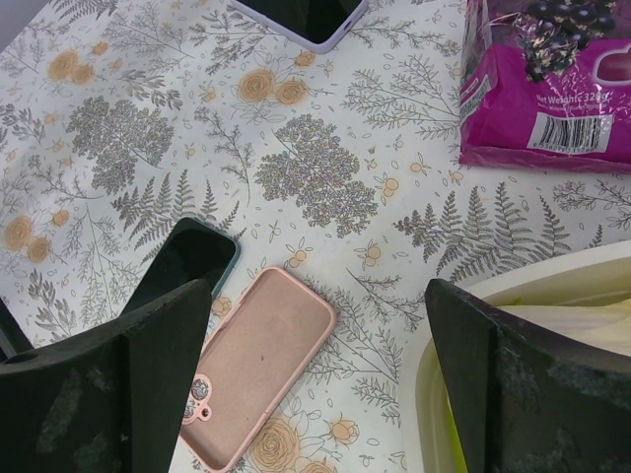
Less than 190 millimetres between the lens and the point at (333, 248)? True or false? False
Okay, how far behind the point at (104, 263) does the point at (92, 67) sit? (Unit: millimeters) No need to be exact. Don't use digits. Eighty-nine millimetres
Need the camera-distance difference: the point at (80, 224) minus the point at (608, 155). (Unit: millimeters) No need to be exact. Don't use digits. One hundred fifty-seven millimetres
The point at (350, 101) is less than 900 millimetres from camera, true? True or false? True
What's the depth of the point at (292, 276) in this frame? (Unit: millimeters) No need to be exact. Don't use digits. Three hundred twelve millimetres
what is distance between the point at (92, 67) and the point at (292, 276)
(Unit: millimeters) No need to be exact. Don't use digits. Three hundred eighty millimetres
